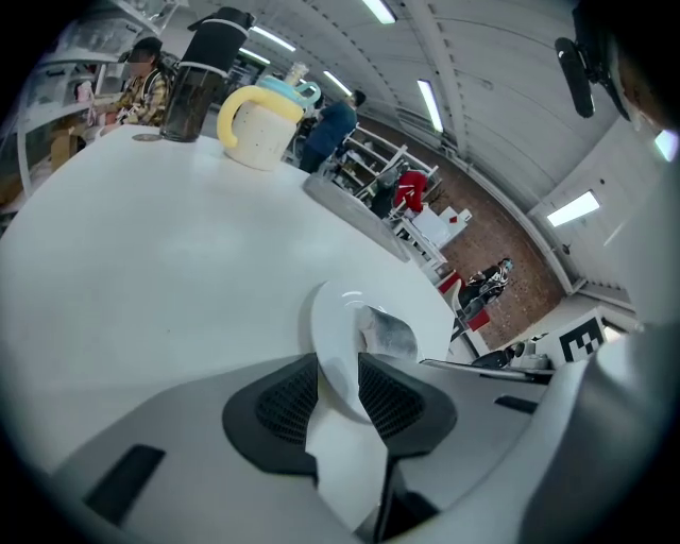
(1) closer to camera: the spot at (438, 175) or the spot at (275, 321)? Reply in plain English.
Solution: Checking the spot at (438, 175) against the spot at (275, 321), the one with less depth is the spot at (275, 321).
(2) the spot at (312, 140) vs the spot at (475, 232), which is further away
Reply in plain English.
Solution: Between the spot at (312, 140) and the spot at (475, 232), the object deeper in the scene is the spot at (475, 232).
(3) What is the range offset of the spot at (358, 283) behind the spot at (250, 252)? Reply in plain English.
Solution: The additional distance from the camera to the spot at (358, 283), beyond the spot at (250, 252), is 7.9 centimetres.
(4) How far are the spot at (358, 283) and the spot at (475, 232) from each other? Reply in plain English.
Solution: The 3D distance between the spot at (358, 283) and the spot at (475, 232) comes to 397.5 centimetres.
